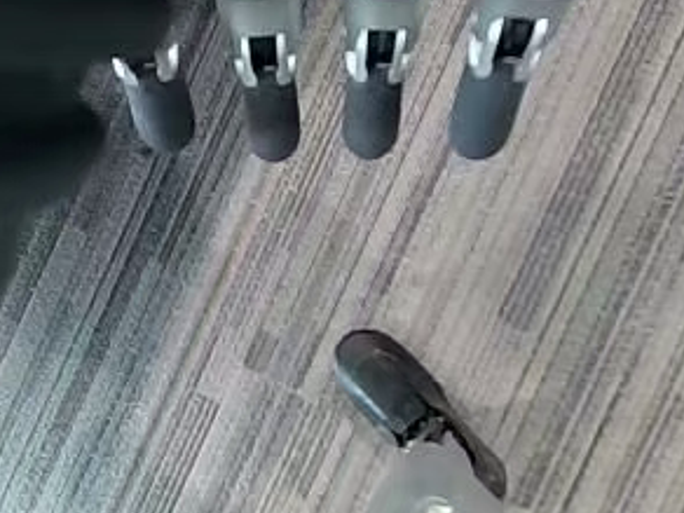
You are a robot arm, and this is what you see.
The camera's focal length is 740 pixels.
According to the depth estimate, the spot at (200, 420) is 26.4 inches from the camera.
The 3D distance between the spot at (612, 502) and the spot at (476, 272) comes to 8.1 inches.
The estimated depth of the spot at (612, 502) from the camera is 23.4 inches.
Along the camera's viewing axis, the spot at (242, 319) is 26.5 inches out.
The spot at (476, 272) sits 25.1 inches from the camera.
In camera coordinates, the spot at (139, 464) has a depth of 26.7 inches.
